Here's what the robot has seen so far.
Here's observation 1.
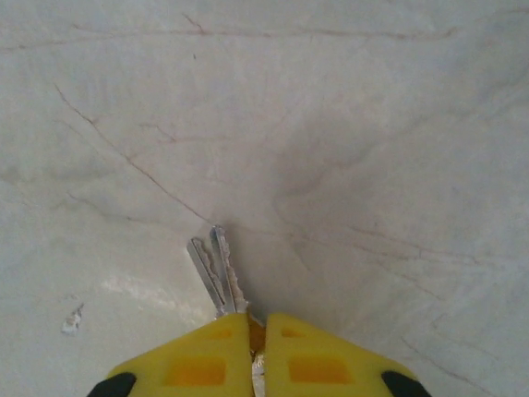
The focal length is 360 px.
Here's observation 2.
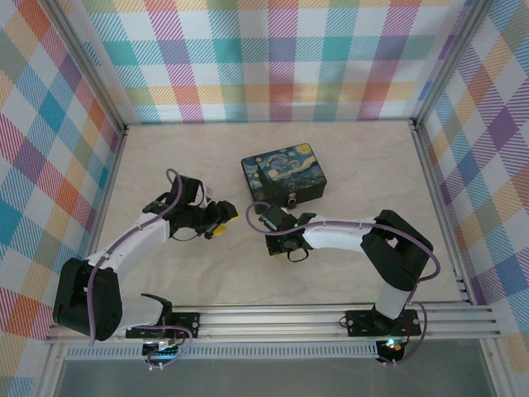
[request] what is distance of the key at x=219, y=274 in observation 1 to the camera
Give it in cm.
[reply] The key at x=219, y=274 in observation 1 sits about 9.9 centimetres away.
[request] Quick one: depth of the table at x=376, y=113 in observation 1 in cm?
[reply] The table at x=376, y=113 in observation 1 sits about 9.0 centimetres away.
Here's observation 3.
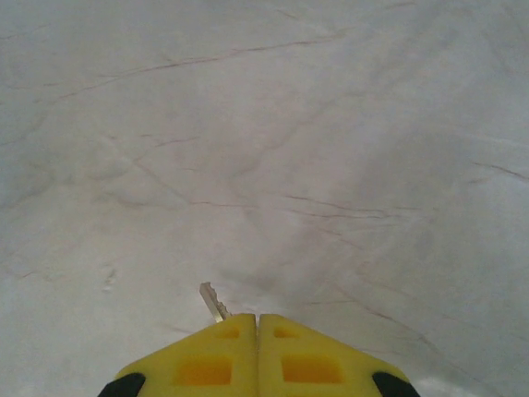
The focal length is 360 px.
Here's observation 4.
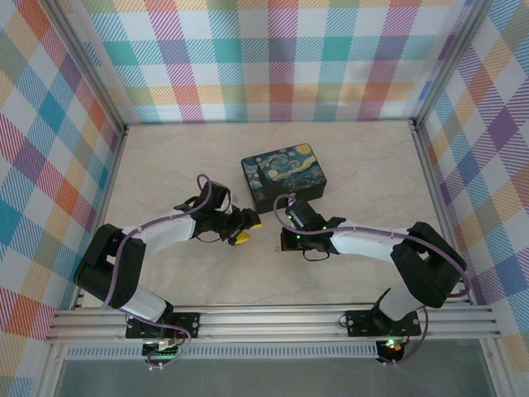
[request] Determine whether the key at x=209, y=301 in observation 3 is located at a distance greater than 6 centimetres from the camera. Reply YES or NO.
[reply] YES
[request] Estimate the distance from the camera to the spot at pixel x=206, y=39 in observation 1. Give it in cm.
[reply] About 9.4 centimetres from the camera.
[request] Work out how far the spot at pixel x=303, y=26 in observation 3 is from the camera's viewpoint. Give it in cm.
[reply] 11.2 centimetres from the camera.
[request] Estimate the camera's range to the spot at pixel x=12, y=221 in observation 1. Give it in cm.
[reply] 10.7 centimetres from the camera.
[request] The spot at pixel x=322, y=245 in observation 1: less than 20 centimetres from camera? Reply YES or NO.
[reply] YES
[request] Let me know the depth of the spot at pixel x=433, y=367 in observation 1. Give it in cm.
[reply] Approximately 9.5 centimetres.
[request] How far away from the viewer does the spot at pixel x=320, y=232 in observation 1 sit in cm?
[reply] It's 9.5 centimetres away.
